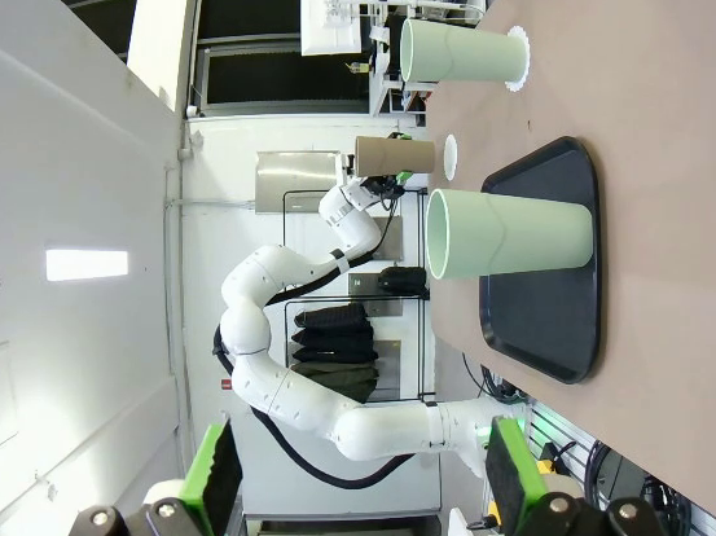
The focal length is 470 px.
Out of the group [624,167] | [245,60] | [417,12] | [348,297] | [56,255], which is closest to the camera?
[624,167]

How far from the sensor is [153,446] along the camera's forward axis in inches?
135.40

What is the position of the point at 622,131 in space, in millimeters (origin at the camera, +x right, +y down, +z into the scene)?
(240, -128, 371)

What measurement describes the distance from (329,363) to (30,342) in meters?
2.349

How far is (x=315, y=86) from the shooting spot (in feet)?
14.914

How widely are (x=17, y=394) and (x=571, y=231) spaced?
2.427 metres

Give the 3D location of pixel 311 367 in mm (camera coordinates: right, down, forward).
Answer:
(-381, 807, 3775)

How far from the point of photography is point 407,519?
4794mm

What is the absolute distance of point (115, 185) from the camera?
10.420ft

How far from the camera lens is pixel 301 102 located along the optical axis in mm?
4533

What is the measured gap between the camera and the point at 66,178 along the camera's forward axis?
245.8cm

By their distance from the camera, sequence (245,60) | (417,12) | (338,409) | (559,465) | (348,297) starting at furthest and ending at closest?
(245,60), (348,297), (417,12), (338,409), (559,465)

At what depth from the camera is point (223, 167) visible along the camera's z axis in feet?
14.767

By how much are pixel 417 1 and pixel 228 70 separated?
2.556m

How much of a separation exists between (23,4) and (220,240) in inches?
118.96

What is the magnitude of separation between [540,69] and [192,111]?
15.062 ft

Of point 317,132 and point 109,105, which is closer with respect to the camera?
point 109,105

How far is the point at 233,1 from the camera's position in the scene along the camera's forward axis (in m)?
4.424

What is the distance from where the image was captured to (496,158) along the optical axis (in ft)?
2.277

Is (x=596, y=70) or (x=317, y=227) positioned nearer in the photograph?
(x=596, y=70)

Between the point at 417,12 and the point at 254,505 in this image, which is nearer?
the point at 417,12

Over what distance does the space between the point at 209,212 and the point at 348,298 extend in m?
1.667

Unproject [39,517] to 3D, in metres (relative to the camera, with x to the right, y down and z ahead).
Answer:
(-1.609, 1.227, 1.733)
